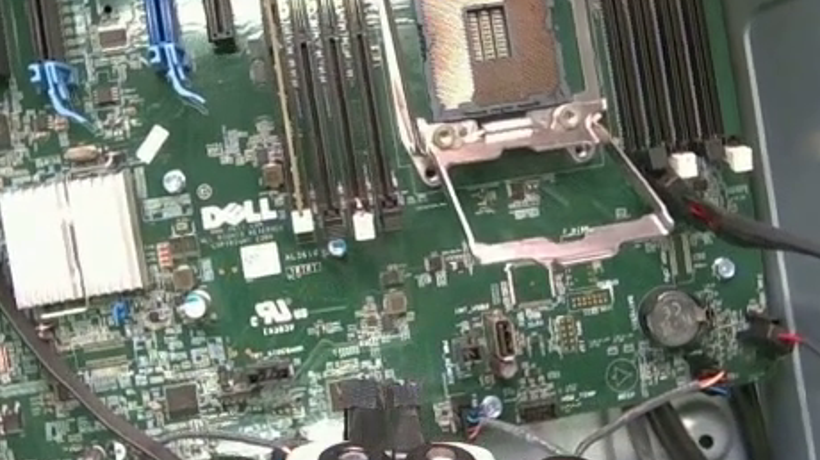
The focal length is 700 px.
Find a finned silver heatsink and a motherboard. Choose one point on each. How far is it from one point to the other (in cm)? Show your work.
Finned silver heatsink: at (73, 246), depth ≈ 24.3 cm
Motherboard: at (336, 93), depth ≈ 25.3 cm
Difference across the image ≈ 10.6 cm
Depth difference = 25.3 - 24.3 = 1.0 cm
Total distance = √(difference across the image² + depth difference²) = √(10.6² + 1.0²) = 10.6 cm
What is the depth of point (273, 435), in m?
0.25
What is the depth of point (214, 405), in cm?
25.2
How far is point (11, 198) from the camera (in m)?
0.24
